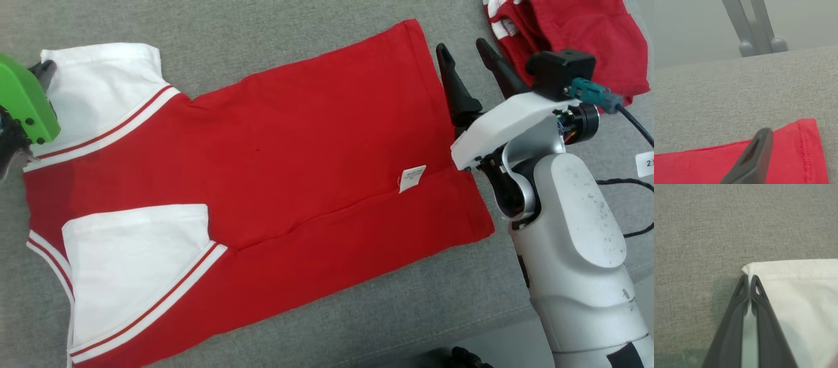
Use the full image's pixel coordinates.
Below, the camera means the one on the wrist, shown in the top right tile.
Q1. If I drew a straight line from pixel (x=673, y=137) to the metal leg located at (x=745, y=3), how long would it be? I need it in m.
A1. 0.429m

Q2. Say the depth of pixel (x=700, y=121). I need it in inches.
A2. 9.8in

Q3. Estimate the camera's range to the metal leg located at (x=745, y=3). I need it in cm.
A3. 58.0cm

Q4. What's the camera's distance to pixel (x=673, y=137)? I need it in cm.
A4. 24.3cm

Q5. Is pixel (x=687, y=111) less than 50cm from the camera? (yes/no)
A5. yes

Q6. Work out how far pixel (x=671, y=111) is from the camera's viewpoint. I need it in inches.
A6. 11.0in

